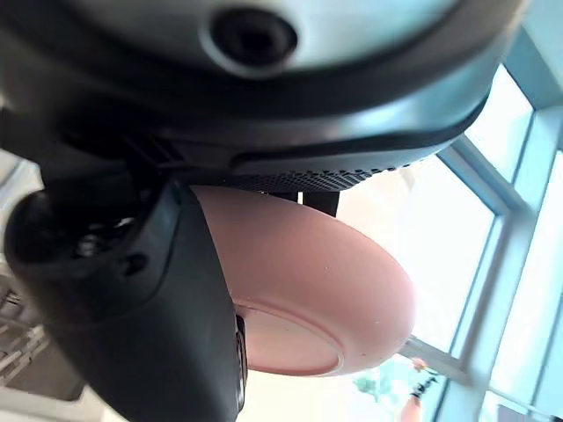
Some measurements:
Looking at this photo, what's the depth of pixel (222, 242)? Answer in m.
0.08

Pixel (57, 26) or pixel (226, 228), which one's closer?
pixel (57, 26)

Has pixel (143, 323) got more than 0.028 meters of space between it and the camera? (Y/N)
Y

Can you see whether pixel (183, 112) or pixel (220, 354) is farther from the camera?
pixel (220, 354)

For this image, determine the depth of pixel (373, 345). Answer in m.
0.10

